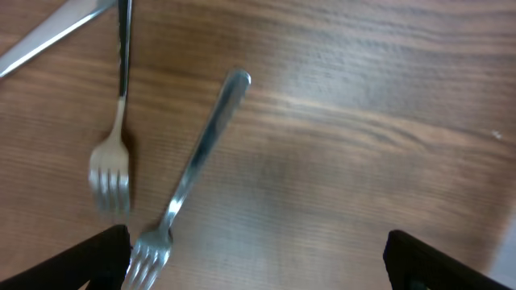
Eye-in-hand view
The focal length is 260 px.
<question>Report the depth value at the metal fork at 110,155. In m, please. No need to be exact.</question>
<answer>The distance between the lens and the metal fork at 110,155 is 0.17 m.</answer>
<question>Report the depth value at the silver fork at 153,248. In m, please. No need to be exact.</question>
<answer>The distance between the lens and the silver fork at 153,248 is 0.18 m.</answer>
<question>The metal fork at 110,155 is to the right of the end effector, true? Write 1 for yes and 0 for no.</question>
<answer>0</answer>
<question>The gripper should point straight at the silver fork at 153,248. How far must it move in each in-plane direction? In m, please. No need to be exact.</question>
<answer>You point straight at the silver fork at 153,248 after moving 0.07 m left and 0.07 m down.</answer>
